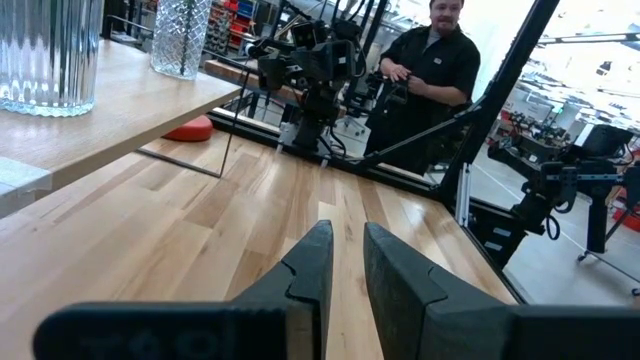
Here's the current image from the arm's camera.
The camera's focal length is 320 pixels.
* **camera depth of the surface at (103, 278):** 0.285 metres
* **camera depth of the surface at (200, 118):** 0.673 metres
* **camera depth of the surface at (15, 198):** 0.134 metres
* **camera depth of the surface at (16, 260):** 0.272 metres
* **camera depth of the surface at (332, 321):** 0.330 metres
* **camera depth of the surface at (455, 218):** 0.730 metres
